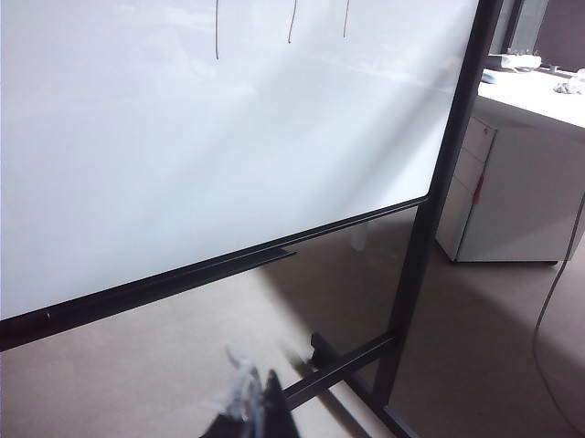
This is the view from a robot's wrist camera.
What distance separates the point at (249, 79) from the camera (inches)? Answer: 17.0
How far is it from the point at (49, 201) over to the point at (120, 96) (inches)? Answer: 4.4
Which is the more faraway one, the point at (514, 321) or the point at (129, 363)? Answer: point at (514, 321)
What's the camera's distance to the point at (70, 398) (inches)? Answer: 44.4
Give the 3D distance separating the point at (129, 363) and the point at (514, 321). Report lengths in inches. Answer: 52.1
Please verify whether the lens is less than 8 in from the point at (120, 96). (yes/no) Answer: no
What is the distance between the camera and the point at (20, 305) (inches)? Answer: 15.6
